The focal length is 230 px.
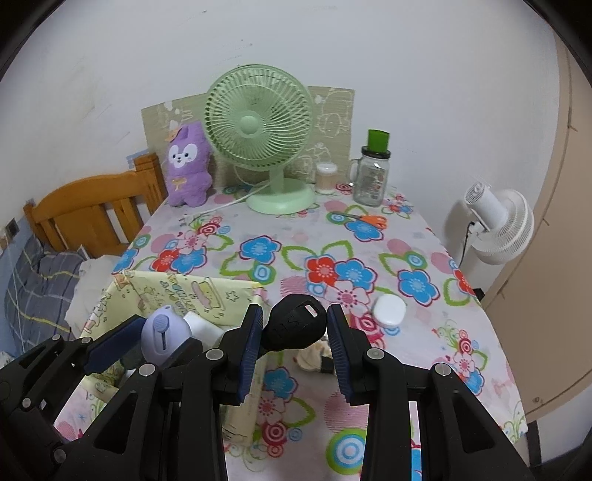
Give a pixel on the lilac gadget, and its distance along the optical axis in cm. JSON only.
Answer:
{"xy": [162, 333], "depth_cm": 12.0}

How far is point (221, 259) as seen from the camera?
39.5cm

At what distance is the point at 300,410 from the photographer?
20.9cm

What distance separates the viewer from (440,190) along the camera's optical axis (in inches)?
26.14

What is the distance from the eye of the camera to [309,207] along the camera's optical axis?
0.532 m

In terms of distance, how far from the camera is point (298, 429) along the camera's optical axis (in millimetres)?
192

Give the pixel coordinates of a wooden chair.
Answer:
(92,211)

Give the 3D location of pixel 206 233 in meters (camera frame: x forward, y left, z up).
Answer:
(0.457, 0.185, 0.043)

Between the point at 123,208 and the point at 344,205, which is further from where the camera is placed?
the point at 123,208

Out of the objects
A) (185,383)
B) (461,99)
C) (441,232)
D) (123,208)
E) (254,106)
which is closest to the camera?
(185,383)

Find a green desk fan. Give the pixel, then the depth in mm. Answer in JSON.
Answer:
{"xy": [258, 129], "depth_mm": 350}

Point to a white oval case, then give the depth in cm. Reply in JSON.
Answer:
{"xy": [389, 310], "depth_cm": 29.0}

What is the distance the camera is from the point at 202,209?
0.540 metres

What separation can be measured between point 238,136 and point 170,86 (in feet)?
1.136

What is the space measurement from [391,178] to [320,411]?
0.661m

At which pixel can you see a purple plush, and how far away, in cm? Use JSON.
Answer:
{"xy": [188, 162], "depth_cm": 49.4}

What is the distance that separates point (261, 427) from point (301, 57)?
71.0 centimetres

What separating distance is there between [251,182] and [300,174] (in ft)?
0.486

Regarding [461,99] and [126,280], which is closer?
[126,280]

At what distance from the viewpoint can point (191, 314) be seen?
243 millimetres

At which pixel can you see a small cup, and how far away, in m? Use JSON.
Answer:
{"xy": [326, 177], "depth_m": 0.562}

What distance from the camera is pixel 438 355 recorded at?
24.6 cm

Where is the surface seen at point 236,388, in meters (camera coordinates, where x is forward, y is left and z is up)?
(0.066, 0.020, -0.046)
